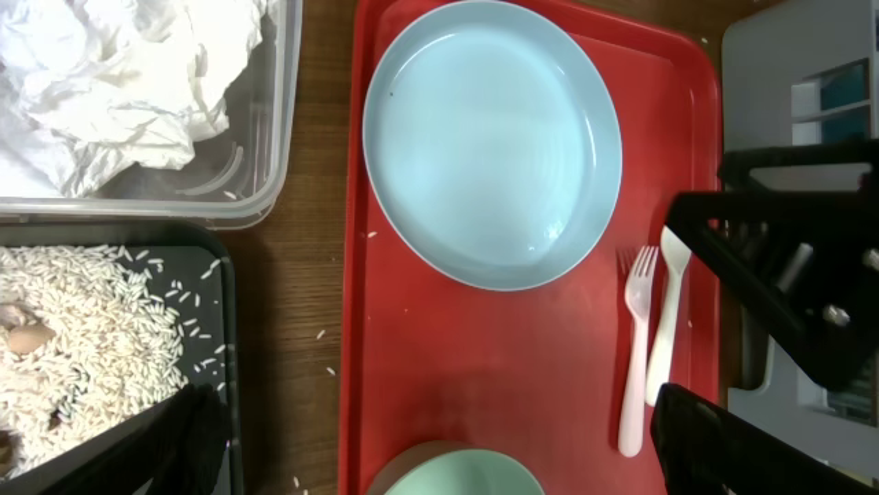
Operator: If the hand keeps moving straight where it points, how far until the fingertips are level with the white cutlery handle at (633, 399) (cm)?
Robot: Around 17.8 cm forward.
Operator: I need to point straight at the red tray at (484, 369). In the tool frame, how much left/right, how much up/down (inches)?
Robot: The sideways and vertical offset from the gripper's axis to the red tray at (484, 369) is 1.2 in to the right and 5.1 in down.
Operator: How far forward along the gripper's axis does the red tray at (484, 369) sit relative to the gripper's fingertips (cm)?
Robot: 16.1 cm forward.
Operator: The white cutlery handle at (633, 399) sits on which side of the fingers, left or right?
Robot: Right!
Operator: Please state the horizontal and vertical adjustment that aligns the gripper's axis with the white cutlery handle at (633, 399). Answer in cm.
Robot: The gripper should go 14.5 cm to the right and 17.4 cm down.
